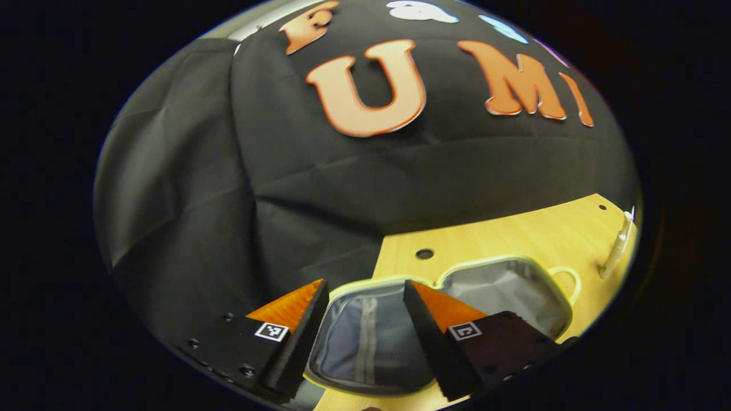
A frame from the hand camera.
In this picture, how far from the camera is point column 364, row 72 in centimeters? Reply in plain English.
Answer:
Depth: 35.9 cm.
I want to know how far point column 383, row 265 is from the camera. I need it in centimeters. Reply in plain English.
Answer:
Depth: 53.9 cm.
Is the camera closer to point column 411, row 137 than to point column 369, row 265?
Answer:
Yes.
